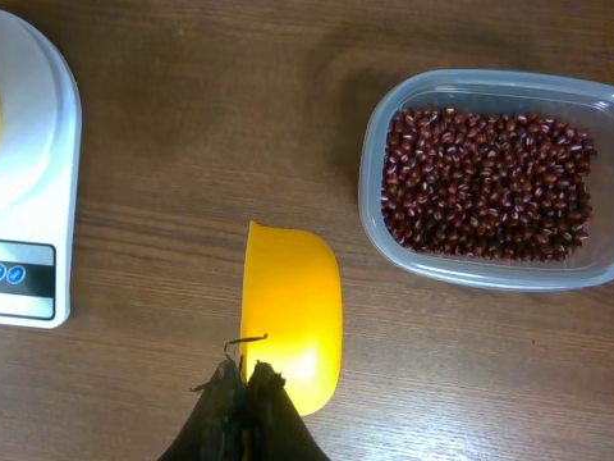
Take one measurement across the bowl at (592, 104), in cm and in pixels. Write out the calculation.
True size ≈ 12.2 cm
Edge pixels: (498, 288), (519, 72)
Apparent size = √((519 - 498)² + (288 - 72)²) = 217 px
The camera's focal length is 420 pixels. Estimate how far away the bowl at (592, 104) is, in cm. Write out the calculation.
Distance from the camera = focal length × true size / apparent size = 420 × 12.2 / 217 = 23.6 cm
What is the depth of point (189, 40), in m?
0.312
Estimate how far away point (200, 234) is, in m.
0.311
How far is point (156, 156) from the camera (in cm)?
31.2
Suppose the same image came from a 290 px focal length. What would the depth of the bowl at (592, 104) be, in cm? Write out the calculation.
Distance from the camera = focal length × true size / apparent size = 290 × 12.2 / 217 = 16.3 cm
